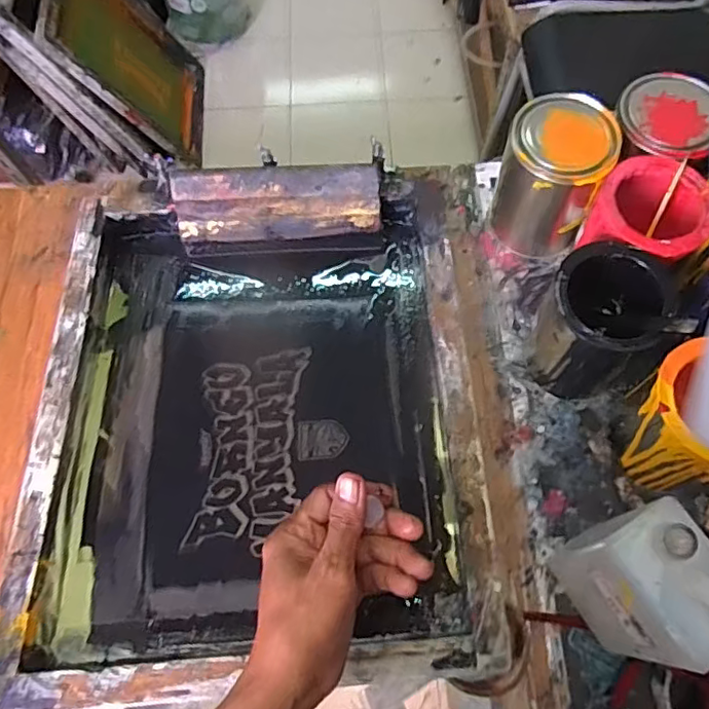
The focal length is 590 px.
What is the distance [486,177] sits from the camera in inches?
28.41

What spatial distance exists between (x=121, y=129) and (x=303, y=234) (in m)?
1.08

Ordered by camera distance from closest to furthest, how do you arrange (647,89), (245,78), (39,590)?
(39,590)
(647,89)
(245,78)

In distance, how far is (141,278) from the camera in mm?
677

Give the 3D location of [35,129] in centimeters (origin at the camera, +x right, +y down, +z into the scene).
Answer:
(-80.2, -57.1, 155.5)

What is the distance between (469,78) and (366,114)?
1.044 feet

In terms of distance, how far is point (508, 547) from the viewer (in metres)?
0.56

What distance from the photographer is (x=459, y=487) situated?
0.52m

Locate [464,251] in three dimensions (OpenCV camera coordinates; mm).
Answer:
(131, -122, 682)

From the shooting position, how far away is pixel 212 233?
2.188ft

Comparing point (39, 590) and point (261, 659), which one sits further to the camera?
point (39, 590)

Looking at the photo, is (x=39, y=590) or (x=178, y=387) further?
(x=178, y=387)

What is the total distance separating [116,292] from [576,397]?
511 mm

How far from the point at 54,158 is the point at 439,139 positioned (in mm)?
1046

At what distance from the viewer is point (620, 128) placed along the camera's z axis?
0.56 m

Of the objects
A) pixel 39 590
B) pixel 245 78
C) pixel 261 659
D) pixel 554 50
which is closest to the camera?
pixel 261 659

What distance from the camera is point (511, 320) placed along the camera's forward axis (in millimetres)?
648

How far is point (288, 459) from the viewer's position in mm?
578

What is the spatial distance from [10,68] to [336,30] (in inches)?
36.28

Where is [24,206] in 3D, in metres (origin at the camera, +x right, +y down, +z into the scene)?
(-0.392, -0.179, 0.737)

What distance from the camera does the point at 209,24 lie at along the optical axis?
174.8cm

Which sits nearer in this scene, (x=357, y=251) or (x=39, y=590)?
(x=39, y=590)

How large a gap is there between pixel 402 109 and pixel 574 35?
847 millimetres
